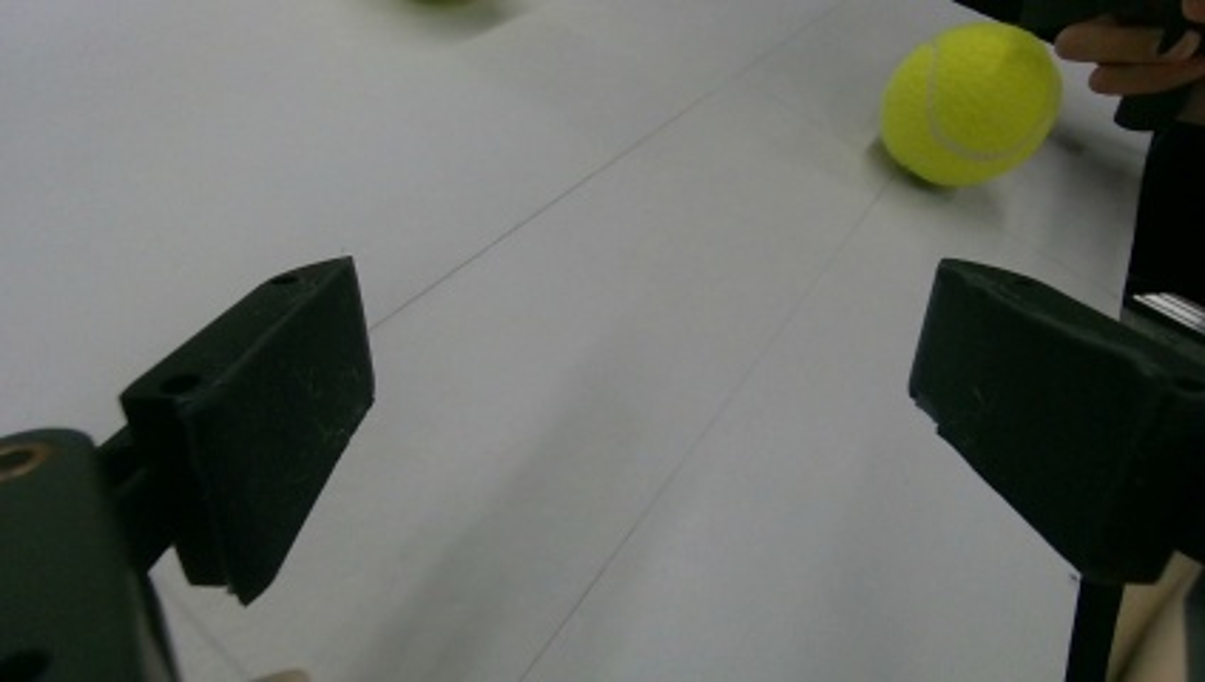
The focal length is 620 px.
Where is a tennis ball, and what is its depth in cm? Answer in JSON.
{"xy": [973, 95], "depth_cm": 24.1}
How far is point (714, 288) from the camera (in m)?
0.217
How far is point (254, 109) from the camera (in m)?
0.220
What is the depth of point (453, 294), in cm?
19.0
